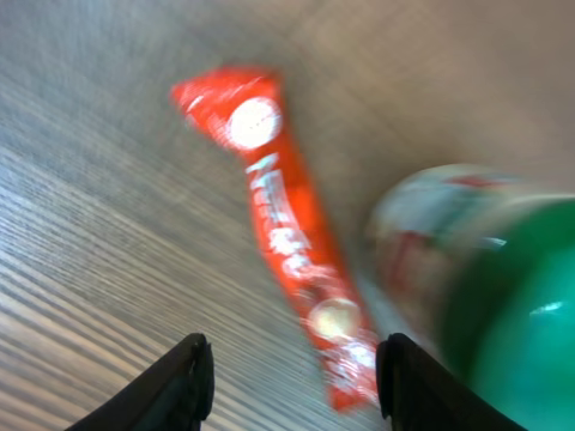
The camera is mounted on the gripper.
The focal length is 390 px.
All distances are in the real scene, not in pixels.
How far is point (276, 218) to point (215, 28)? 0.070 metres.
Please identify which of point (265, 372) and point (54, 212) is nearest the camera. Point (54, 212).
Of point (217, 271) and point (215, 28), which has the smaller depth? Point (215, 28).
Report the point-to-point distance between point (162, 156) and point (265, 372). 0.103 metres.
Where along the depth axis is point (58, 265), counting from the camera? 0.150 metres.
Work out how far point (276, 218) is from the camera's viewpoint. 0.150 metres.
distance from camera to point (162, 156)? 0.143 metres.
Give me the direct distance from point (217, 271) to point (58, 265). 0.060 metres.
